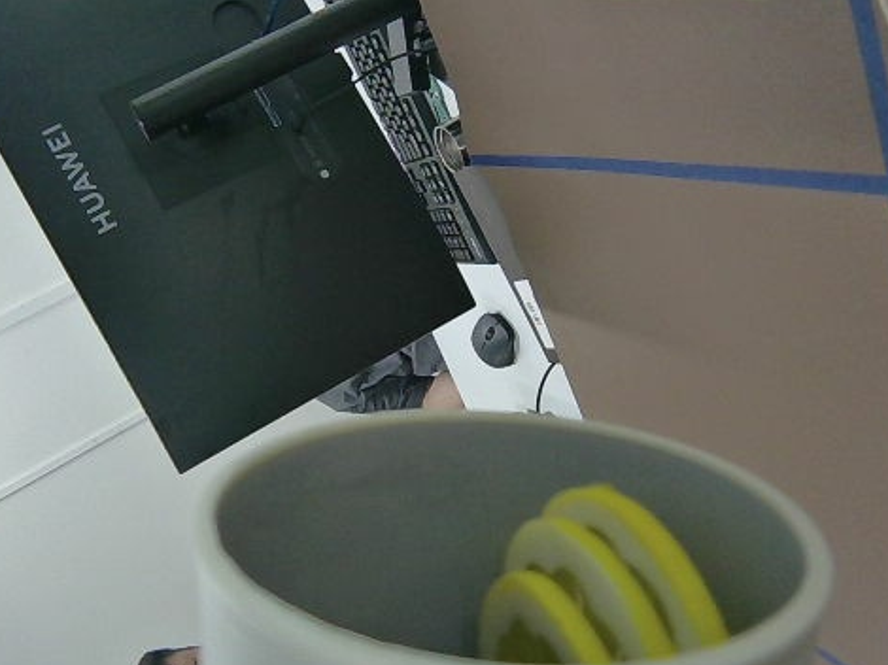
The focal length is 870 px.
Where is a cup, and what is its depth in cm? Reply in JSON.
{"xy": [350, 545], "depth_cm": 15.0}
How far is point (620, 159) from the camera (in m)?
0.560
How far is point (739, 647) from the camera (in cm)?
9.1
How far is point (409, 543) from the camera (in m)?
0.153
